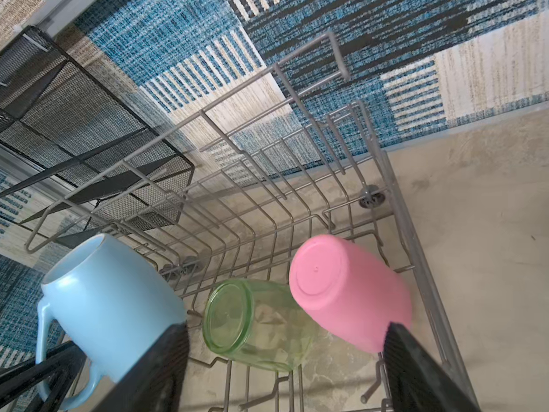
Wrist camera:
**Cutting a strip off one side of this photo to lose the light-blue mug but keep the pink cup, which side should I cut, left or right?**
left

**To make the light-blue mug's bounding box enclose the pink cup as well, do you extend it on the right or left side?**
right

